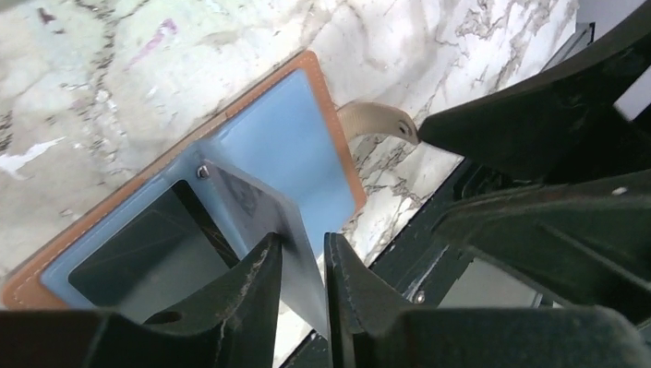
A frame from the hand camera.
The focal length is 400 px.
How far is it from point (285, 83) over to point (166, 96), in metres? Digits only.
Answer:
0.060
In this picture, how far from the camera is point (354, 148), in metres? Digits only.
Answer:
0.246
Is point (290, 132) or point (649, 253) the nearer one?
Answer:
point (649, 253)
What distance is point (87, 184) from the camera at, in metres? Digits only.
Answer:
0.140
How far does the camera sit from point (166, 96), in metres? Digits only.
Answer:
0.154
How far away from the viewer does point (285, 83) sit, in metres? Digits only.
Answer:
0.194
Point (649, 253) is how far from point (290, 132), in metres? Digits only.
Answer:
0.152
